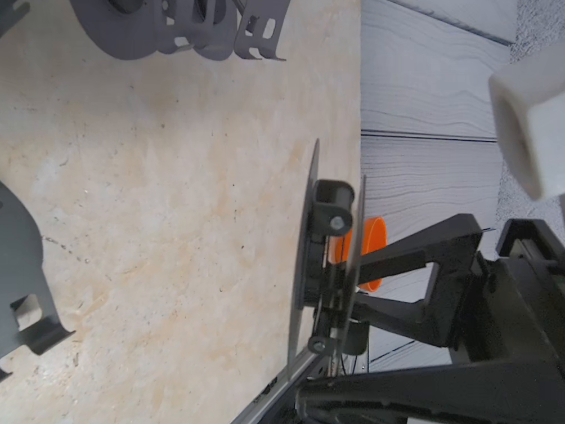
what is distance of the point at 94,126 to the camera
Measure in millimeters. Approximately 232 mm
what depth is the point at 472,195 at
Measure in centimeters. Approximately 67.6 cm
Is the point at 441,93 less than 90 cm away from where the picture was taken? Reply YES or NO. YES
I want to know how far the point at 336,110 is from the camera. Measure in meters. Approximately 0.597 m
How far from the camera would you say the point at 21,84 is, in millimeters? Approximately 192 mm
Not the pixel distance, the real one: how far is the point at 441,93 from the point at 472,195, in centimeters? Approximately 16.2 cm
